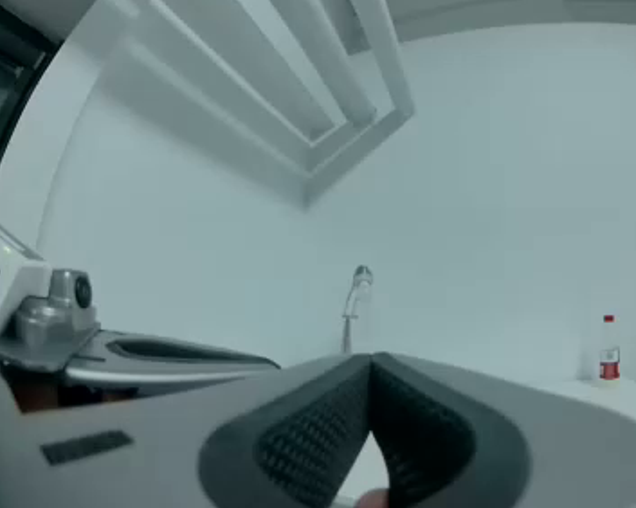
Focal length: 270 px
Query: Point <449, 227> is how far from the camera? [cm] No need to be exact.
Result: 91 centimetres
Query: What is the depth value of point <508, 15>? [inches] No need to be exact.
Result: 38 inches
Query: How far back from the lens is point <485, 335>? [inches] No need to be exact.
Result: 32 inches
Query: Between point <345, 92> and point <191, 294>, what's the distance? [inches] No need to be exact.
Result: 36 inches
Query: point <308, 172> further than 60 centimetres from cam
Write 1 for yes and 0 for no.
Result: 1
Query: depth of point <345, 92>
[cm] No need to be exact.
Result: 97 centimetres
